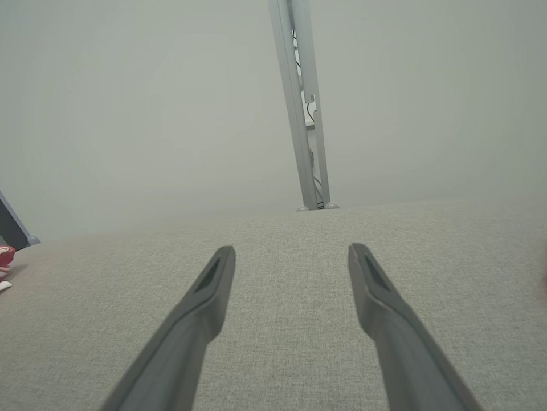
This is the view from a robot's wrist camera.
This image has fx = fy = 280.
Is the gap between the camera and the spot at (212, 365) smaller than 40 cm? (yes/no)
yes
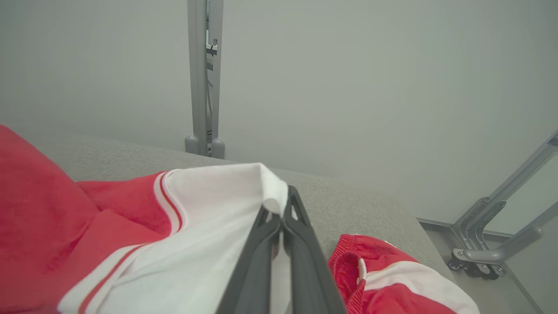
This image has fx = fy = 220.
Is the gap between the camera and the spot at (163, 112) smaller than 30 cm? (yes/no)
no
